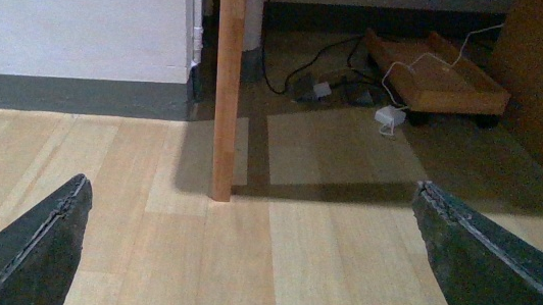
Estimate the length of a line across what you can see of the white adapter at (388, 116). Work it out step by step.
True size ≈ 7.0 cm
Edge pixels: (376, 111), (402, 123)
Size in the image = sqrt((402 - 376)^2 + (123 - 111)^2) = 29 px
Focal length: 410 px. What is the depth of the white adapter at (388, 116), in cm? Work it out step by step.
Depth = focal length * true size / size in the image = 410 * 7.0 / 29 = 99.0 cm
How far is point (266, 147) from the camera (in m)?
0.965
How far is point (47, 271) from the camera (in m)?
0.079
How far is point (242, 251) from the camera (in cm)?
71.7
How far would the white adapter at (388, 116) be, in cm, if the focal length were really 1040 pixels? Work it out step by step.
Depth = focal length * true size / size in the image = 1040 * 7.0 / 29 = 251.0 cm
